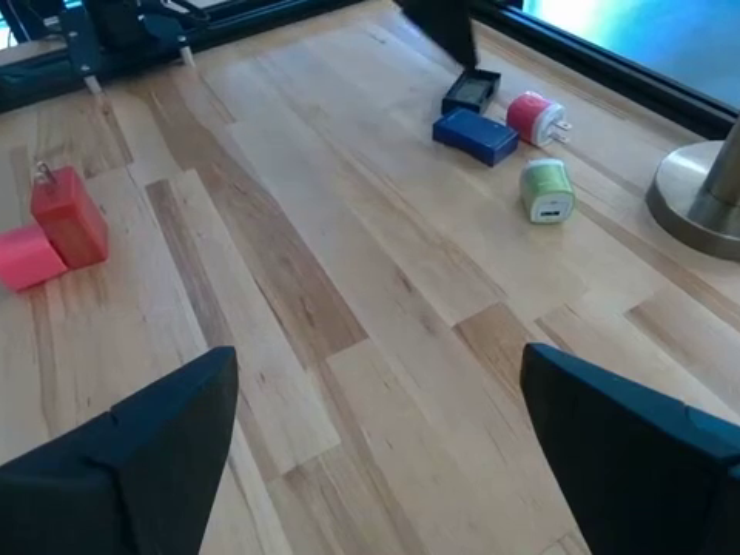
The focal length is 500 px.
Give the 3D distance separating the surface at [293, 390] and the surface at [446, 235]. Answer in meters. That's roughly 0.152 meters.
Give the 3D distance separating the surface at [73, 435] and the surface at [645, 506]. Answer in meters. That's roughly 0.080 meters.
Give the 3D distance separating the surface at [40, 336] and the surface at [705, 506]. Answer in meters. That's roughly 0.356 meters.
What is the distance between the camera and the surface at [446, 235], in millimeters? 351 millimeters, roughly.
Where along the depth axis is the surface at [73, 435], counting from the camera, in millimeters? Depth: 64 millimeters.
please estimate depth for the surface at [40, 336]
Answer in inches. 12.3 inches or so.
